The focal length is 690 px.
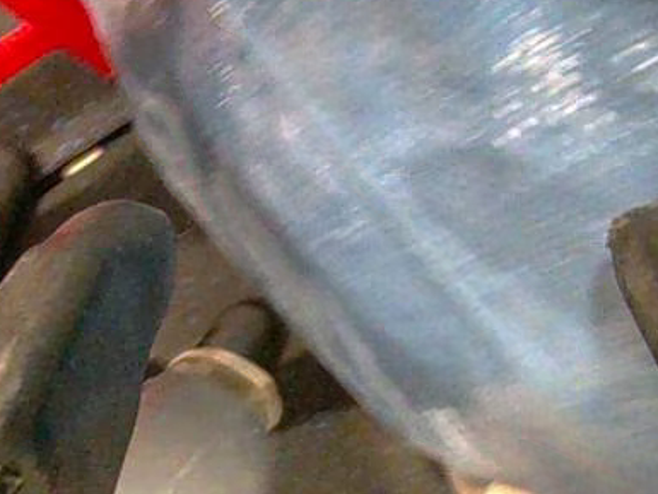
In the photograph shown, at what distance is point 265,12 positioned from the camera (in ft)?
0.544

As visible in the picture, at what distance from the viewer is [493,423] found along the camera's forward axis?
241 millimetres

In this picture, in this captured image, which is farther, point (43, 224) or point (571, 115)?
point (43, 224)

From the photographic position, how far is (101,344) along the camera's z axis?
0.229ft

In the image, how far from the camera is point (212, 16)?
0.639ft

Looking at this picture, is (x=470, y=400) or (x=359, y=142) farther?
(x=470, y=400)

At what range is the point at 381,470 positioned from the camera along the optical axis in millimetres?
683

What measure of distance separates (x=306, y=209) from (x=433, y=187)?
7.8 centimetres

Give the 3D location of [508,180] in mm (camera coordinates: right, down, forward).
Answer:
(34, -13, 134)

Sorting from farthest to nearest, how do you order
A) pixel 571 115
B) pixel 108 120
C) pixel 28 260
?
1. pixel 108 120
2. pixel 571 115
3. pixel 28 260

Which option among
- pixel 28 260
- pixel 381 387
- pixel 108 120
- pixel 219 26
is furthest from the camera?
pixel 108 120

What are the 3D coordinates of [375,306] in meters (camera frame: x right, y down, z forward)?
(0.016, 0.020, 0.241)

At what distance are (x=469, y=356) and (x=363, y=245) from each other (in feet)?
0.150

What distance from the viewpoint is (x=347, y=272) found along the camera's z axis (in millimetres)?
238

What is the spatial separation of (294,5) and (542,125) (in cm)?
6.7

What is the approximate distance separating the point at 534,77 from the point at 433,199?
53mm

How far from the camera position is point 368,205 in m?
0.193

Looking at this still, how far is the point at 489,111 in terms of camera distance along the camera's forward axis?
125mm

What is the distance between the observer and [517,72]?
0.115 meters

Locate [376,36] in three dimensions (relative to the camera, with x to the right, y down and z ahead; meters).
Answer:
(0.010, -0.043, 0.137)

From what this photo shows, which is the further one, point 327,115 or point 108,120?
point 108,120

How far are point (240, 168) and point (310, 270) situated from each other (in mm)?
48
